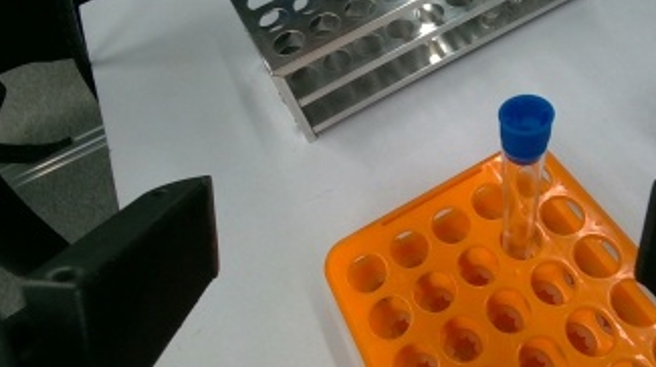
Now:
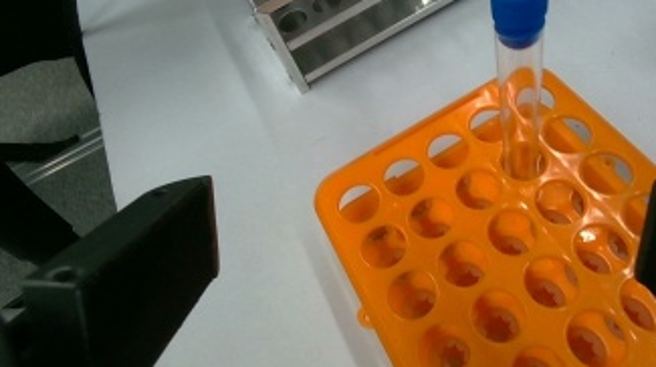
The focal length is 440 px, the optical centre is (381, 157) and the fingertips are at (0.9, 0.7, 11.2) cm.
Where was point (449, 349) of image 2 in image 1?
out of view
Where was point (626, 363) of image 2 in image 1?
out of view
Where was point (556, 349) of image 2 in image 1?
out of view
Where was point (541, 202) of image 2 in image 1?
[537, 282]
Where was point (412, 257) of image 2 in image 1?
[416, 330]
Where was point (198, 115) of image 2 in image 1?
[207, 158]
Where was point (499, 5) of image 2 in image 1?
[509, 135]
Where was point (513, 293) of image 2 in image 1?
out of view
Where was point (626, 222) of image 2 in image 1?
[614, 305]
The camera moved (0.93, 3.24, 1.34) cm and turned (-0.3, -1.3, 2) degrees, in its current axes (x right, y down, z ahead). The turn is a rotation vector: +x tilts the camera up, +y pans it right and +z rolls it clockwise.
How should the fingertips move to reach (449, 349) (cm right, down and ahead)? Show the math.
Same point in image 1: out of view, so can't triangulate
Depth by eye ≈ 15.5 cm
Right of the camera = (x − centre x) × depth / focal length = (449 − 381) × 15.5 / 440 = 2.4 cm
Down from the camera = (y − centre y) × depth / focal length = (349 − 157) × 15.5 / 440 = 6.8 cm
From the fingertips = (right, down, depth) − fingertips = (2.4, 6.8, 15.5) − (0.9, 0.7, 11.2) = (1.5, 6.1, 4.3) cm
Between the fingers? no
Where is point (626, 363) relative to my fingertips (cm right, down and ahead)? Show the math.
Same point in image 1: out of view, so can't triangulate
Depth by eye ≈ 13.9 cm
Right of the camera = (x − centre x) × depth / focal length = (626 − 381) × 13.9 / 440 = 7.7 cm
Down from the camera = (y − centre y) × depth / focal length = (363 − 157) × 13.9 / 440 = 6.5 cm
From the fingertips = (right, down, depth) − fingertips = (7.7, 6.5, 13.9) − (0.9, 0.7, 11.2) = (6.8, 5.8, 2.7) cm
Between the fingers? no
